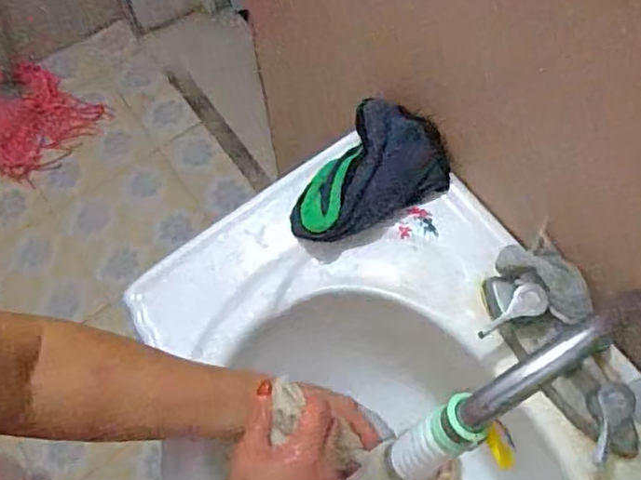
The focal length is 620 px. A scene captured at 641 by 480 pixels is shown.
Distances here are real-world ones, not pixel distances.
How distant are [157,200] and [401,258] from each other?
3.564 ft

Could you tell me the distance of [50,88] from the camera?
63.03 inches

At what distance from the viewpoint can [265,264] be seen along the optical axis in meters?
0.608

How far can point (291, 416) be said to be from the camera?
0.447 m

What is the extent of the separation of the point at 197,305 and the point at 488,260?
0.283m

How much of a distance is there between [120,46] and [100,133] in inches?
9.65

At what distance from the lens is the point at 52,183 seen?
154.8cm

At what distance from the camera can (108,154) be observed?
1589mm

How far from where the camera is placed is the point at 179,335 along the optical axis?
58.6 centimetres

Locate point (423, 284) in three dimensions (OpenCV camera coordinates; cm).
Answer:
(9.9, 4.3, 59.0)

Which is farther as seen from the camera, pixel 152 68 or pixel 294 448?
pixel 152 68

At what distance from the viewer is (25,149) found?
1559 millimetres

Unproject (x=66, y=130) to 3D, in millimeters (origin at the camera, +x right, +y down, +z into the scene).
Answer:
(-644, -277, 1590)

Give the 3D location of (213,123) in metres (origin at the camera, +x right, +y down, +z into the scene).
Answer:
(-0.267, -0.293, 1.562)

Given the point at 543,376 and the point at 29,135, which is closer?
the point at 543,376

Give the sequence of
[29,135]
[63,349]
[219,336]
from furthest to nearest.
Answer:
[29,135]
[219,336]
[63,349]

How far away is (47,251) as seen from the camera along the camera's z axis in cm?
148.2

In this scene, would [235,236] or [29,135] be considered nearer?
[235,236]

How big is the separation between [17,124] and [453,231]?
1.342m

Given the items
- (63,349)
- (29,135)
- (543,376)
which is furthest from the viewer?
(29,135)

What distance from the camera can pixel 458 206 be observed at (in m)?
0.611

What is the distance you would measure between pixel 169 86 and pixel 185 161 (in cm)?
21.9

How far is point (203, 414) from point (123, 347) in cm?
7.8
